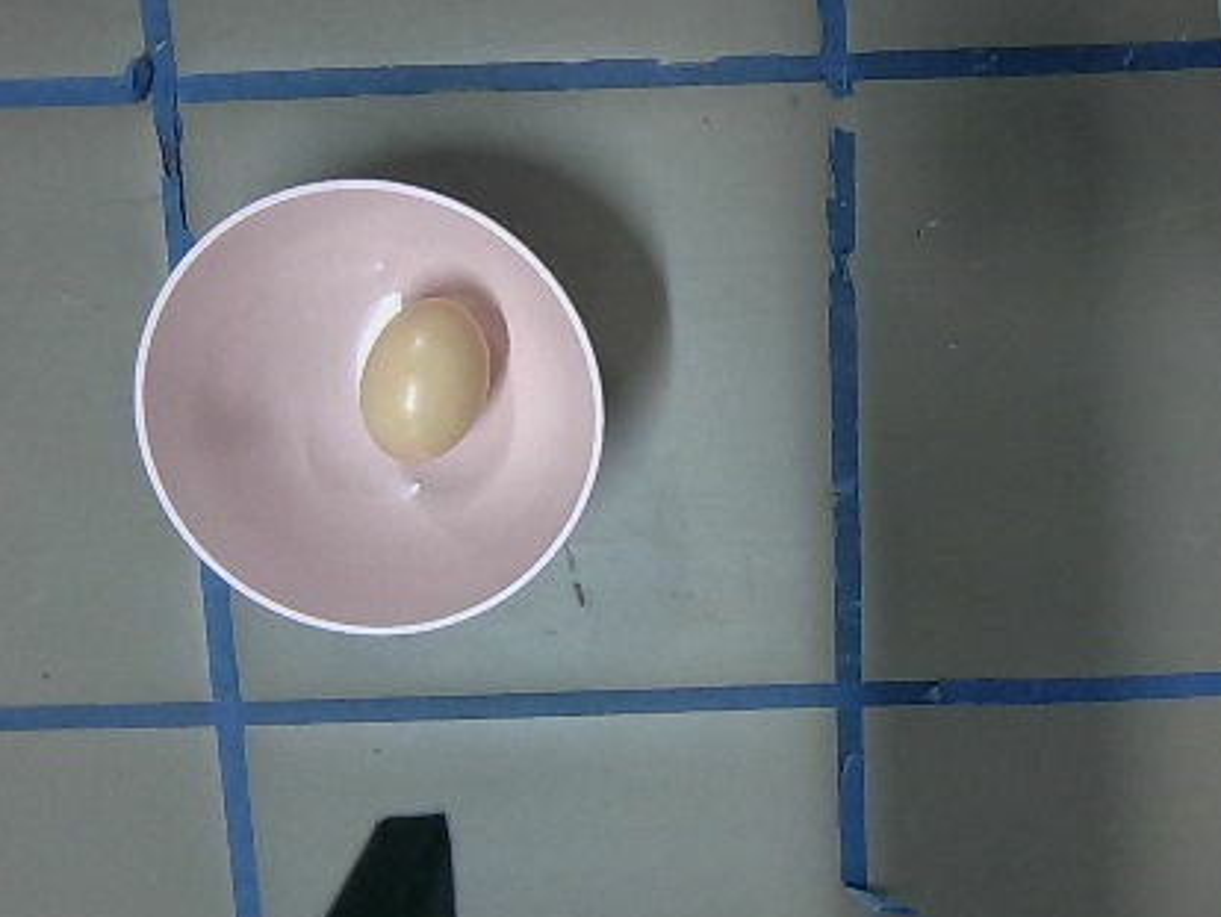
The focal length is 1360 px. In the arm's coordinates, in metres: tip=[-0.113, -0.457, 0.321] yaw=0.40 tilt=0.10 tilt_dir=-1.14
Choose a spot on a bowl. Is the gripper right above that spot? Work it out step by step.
Bowl: at (343, 538)
Spot straight below the gripper: (786, 327)
Error right in the image ≈ -0.151 m
Error up in the image ≈ -0.065 m
Image right, in the arm's axes = (cos(yaw), sin(yaw)) = (cos(0.40), sin(0.40)) = (0.921, 0.389)
Image up, in the arm's axes = (-sin(yaw), cos(yaw)) = (-0.389, 0.921)
Move = error right × image right + error up × image up = -0.151 × (0.921, 0.389) + (-0.065) × (-0.389, 0.921) = (-0.114, -0.119) m
Goal = tip + move = (-0.113, -0.457) + (-0.114, -0.119) = (-0.227, -0.576) m
Distance to move = √((-0.114)² + (-0.119)²) = 0.165 m
Lined up (within 0.02 m)? 0.165 ≥ 0.02, so no
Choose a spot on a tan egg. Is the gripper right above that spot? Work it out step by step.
Tan egg: at (429, 364)
Spot straight below the gripper: (786, 327)
Error right in the image ≈ -0.117 m
Error up in the image ≈ -0.004 m
Image right, in the arm's axes = (cos(yaw), sin(yaw)) = (cos(0.40), sin(0.40)) = (0.921, 0.389)
Image up, in the arm's axes = (-sin(yaw), cos(yaw)) = (-0.389, 0.921)
Move = error right × image right + error up × image up = -0.117 × (0.921, 0.389) + (-0.004) × (-0.389, 0.921) = (-0.106, -0.049) m
Goal = tip + move = (-0.113, -0.457) + (-0.106, -0.049) = (-0.219, -0.506) m
Distance to move = √((-0.106)² + (-0.049)²) = 0.117 m
Lined up (within 0.02 m)? 0.117 ≥ 0.02, so no
